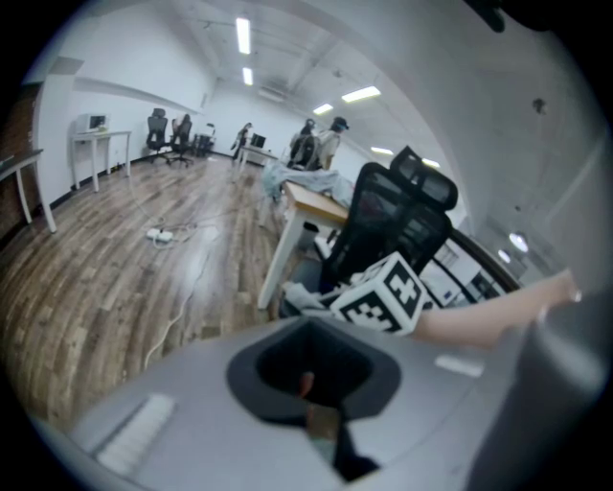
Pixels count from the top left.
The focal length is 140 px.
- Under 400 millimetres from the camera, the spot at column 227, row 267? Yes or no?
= No
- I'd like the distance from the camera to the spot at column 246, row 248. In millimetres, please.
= 1293
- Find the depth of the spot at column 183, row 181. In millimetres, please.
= 1848
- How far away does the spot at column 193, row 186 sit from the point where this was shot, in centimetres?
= 186.2
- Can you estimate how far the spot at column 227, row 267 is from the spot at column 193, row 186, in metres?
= 1.834
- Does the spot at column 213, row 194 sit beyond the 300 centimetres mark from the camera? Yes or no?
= No
